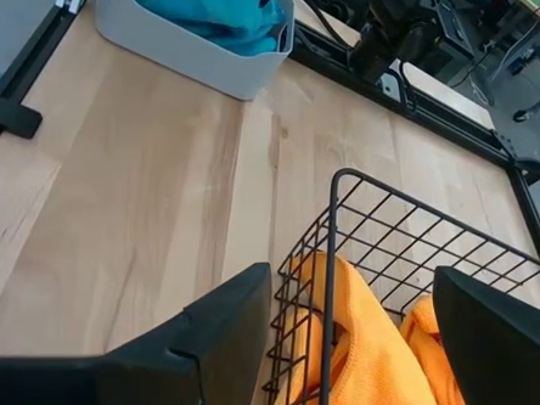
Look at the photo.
[request] Quick one: the spot at [523, 220] or the spot at [13, 245], which is farther out from the camera? Answer in a sentence.
[reply] The spot at [523, 220] lies farther out.
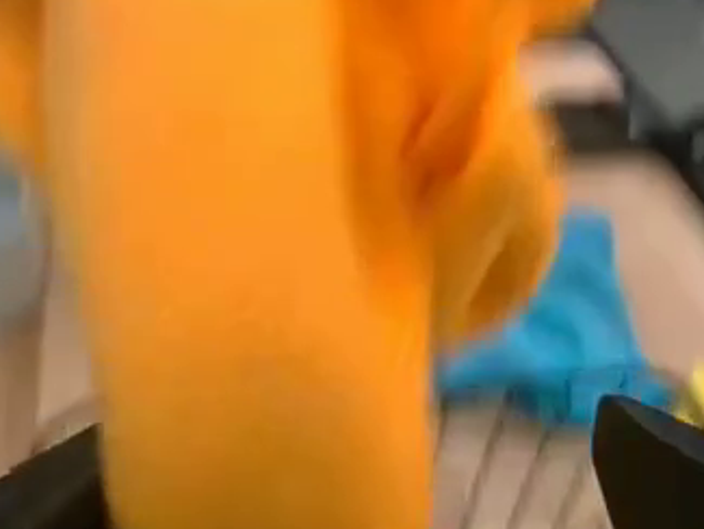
[request] Quick one: the spot at [228, 341] or the spot at [581, 57], which is farther out from the camera? Answer in a sentence.
[reply] The spot at [581, 57] lies farther out.
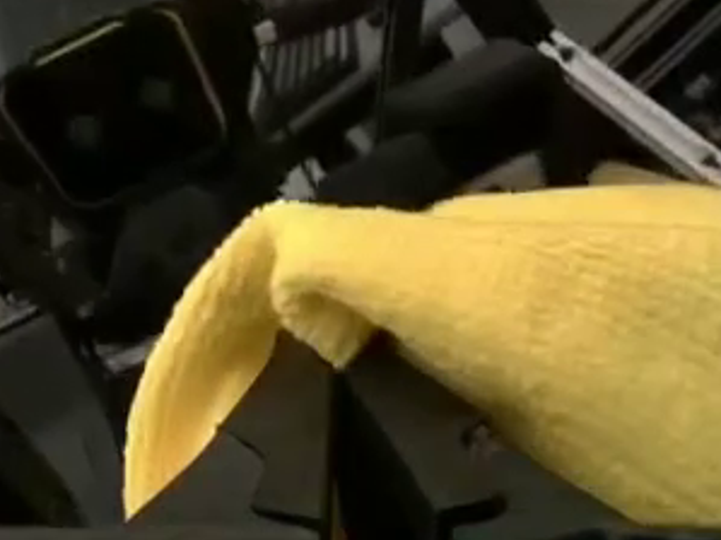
[request] Quick one: the spot at [85, 466] or the yellow towel @ [319, 317], which is farther out from the camera? Answer in a sentence.
[reply] The spot at [85, 466] lies farther out.
